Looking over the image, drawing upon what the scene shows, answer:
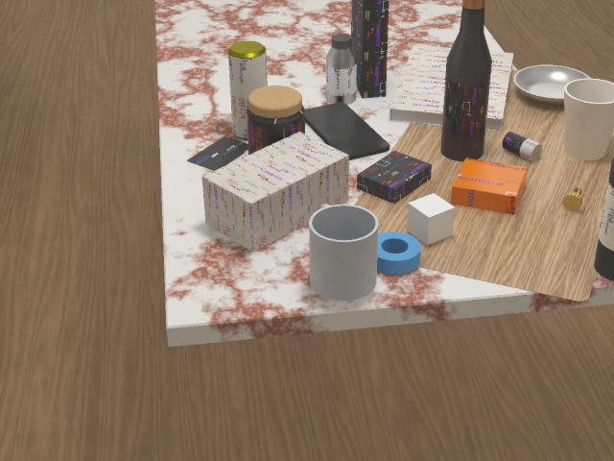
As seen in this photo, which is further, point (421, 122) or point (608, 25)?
point (608, 25)

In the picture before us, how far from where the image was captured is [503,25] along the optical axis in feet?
12.270

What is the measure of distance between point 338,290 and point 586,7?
3.062 m

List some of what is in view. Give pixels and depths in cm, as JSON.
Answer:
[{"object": "cup", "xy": [588, 117], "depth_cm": 136.4}, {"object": "box", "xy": [488, 185], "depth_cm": 130.3}]

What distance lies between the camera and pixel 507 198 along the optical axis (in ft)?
4.215

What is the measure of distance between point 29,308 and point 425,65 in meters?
1.189

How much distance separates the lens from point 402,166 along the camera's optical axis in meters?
1.354

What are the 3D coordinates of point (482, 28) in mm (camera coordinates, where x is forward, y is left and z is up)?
(1323, -226, 261)

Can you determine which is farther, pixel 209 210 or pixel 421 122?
pixel 421 122

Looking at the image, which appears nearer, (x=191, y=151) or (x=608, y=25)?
(x=191, y=151)

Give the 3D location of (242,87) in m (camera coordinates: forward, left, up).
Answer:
(1.421, 0.090, 0.198)

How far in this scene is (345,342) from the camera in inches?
88.27

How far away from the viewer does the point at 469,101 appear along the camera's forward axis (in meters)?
1.359

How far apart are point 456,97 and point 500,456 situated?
865mm

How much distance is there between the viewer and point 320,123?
4.900ft

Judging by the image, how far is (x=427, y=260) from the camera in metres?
1.213

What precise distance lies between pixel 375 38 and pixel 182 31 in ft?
1.431

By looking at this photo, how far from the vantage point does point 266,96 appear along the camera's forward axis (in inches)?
53.00
